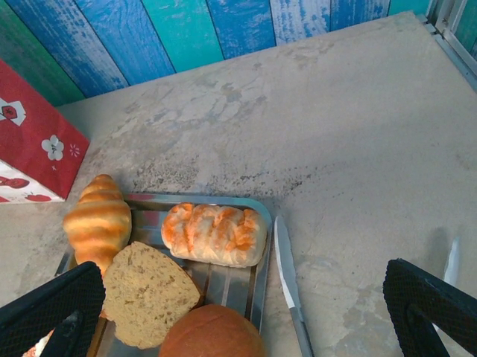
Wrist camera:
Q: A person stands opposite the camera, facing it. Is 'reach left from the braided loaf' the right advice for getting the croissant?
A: no
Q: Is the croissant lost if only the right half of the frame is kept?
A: yes
